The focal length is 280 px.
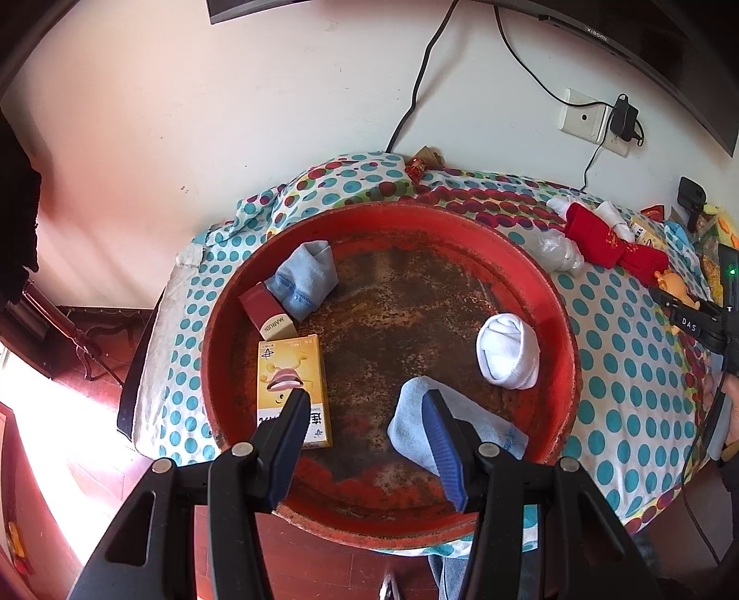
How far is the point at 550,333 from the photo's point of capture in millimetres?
226

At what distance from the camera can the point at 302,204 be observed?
0.350 meters

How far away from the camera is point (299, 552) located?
22.75 inches

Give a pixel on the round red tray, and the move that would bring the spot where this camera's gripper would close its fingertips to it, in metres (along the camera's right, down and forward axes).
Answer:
[217,323], offset (-0.128, -0.031, 0.094)

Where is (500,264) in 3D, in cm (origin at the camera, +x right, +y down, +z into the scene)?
(14.8, -6.1, 28.1)

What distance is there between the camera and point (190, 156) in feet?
1.365

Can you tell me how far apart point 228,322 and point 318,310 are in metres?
0.086

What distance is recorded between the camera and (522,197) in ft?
1.223

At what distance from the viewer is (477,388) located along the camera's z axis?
0.219 metres

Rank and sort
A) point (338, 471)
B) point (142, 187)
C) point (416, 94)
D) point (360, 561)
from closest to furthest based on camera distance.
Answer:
point (338, 471) < point (416, 94) < point (142, 187) < point (360, 561)

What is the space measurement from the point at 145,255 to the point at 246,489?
2.996ft

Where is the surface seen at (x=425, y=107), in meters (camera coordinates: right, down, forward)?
(0.094, -0.327, 0.341)

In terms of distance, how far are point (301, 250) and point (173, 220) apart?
0.548 metres

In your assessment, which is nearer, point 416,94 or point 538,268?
point 538,268

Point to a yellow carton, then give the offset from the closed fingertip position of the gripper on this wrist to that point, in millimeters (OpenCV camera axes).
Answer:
(289, 369), offset (-56, 3, 74)

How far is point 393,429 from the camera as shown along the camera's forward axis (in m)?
0.178

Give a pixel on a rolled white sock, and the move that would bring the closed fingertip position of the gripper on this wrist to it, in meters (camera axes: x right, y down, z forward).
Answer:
[508, 351], offset (0.107, -0.011, 0.061)

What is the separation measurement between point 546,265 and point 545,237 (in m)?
0.033

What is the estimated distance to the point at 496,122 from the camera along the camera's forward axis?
0.338 m

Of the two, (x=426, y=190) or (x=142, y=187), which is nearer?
(x=426, y=190)

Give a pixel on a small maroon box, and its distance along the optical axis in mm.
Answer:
(266,314), 236 mm
